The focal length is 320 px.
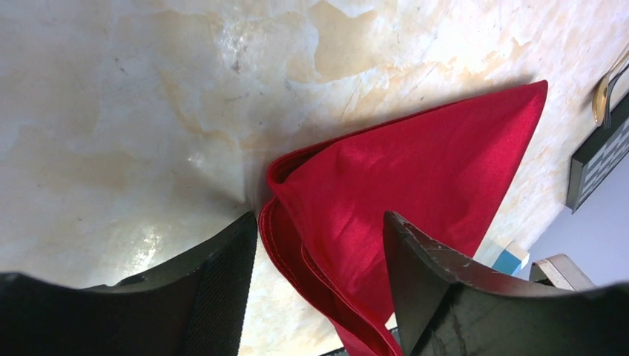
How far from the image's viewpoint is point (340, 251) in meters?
0.190

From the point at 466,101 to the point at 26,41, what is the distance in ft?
0.667

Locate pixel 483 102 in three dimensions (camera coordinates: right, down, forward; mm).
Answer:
(106, -49, 207)

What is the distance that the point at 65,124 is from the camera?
8.8 centimetres

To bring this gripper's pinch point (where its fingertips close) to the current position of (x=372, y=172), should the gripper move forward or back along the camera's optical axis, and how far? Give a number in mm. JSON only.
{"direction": "forward", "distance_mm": 28}

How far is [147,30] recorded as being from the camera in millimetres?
88

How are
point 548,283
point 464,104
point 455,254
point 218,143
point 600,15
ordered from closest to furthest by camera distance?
point 455,254 → point 218,143 → point 464,104 → point 548,283 → point 600,15

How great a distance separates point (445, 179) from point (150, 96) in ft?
0.637

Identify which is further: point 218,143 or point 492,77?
point 492,77

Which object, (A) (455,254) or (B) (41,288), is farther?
(A) (455,254)

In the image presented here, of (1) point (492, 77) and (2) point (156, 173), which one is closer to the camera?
(2) point (156, 173)

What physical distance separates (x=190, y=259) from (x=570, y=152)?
53.9cm

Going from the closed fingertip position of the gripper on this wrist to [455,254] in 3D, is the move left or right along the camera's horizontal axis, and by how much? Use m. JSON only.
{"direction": "right", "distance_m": 0.040}

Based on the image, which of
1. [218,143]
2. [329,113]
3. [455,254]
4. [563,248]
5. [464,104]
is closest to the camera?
[455,254]

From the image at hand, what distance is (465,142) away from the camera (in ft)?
0.713

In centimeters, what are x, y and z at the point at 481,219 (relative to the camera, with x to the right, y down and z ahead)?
(14.3, 3.6, 28.2)

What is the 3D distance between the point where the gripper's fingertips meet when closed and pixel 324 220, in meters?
0.021

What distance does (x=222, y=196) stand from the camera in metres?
0.134

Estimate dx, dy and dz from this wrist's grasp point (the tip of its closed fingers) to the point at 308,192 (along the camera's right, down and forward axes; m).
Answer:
(-0.006, -0.012, 0.003)

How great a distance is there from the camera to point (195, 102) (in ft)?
0.348

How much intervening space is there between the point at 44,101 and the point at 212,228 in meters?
0.076

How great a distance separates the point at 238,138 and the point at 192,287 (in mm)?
65

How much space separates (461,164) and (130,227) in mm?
208

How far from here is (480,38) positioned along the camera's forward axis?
0.179m

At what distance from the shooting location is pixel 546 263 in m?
0.235

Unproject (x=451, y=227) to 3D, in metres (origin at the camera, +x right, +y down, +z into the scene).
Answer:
(0.110, 0.041, 0.267)

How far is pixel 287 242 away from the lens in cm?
16.2
